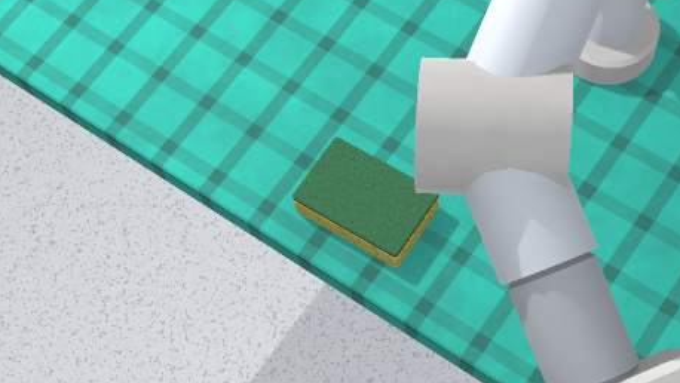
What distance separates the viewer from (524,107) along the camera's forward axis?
0.529 metres

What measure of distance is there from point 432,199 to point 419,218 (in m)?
0.020

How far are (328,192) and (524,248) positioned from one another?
461mm

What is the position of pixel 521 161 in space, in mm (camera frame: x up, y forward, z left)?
(13, 533, -81)

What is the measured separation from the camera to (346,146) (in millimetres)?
1003

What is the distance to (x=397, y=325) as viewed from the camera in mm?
980

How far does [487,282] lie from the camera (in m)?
0.967

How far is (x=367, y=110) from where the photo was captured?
104.9 centimetres

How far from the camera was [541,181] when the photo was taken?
1.756ft

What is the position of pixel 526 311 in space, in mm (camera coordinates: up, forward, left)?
(-55, 542, -85)

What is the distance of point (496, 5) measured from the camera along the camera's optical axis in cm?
55.3

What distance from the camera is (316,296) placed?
193.5 cm
